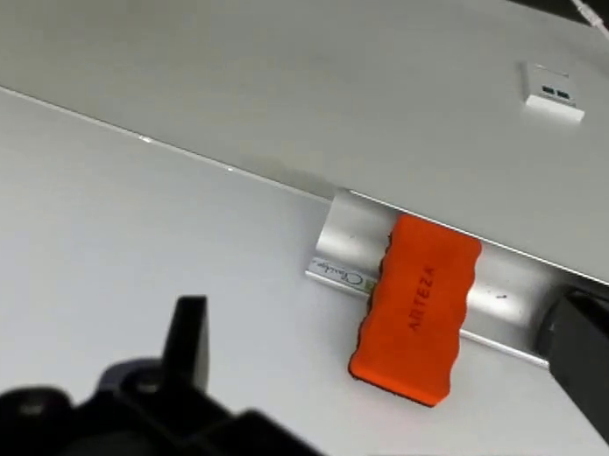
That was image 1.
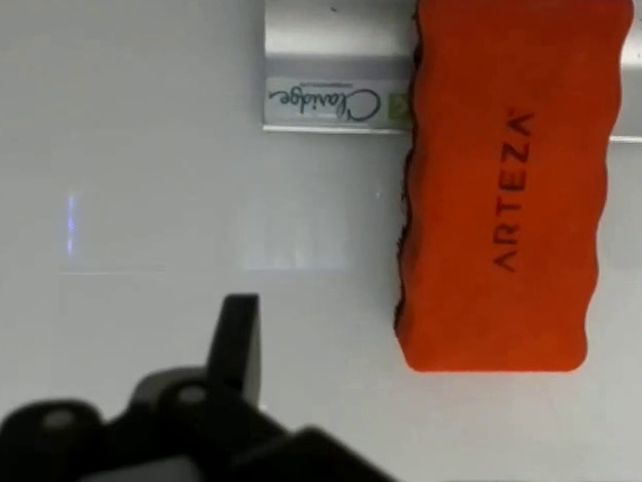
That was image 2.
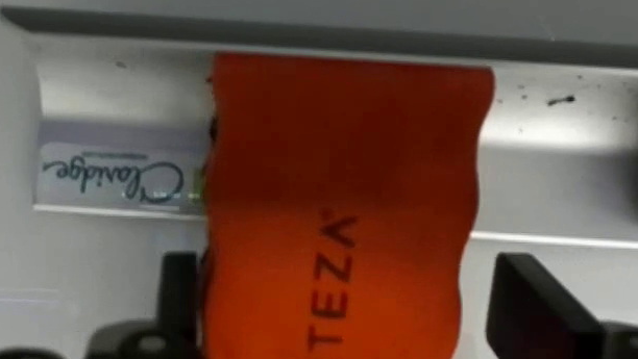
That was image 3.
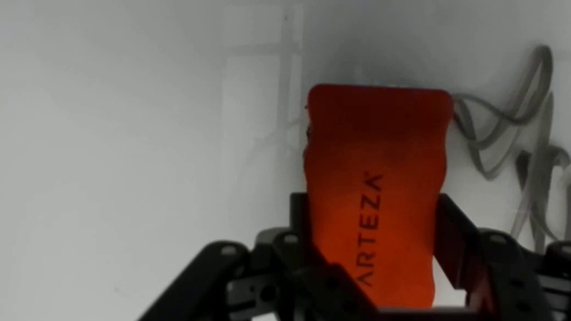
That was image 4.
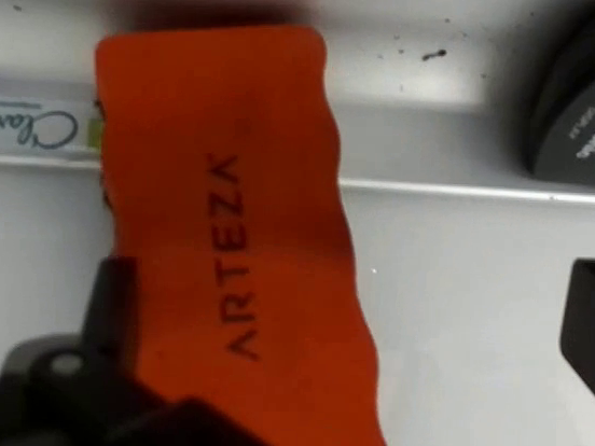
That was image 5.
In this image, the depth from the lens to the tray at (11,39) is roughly 19.0 centimeters.
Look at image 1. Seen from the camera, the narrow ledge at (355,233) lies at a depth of 44.3 centimeters.
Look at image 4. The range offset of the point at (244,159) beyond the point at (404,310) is 9.7 centimeters.
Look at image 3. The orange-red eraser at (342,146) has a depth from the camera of 15.3 centimeters.
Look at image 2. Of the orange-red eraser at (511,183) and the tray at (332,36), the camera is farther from the tray.
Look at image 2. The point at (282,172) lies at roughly 26.3 centimeters from the camera.
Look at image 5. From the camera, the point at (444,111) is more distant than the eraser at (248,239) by 5.4 centimeters.
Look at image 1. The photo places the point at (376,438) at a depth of 37.8 centimeters.
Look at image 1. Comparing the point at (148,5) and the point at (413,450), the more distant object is the point at (148,5).
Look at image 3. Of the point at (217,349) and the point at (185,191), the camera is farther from the point at (185,191).
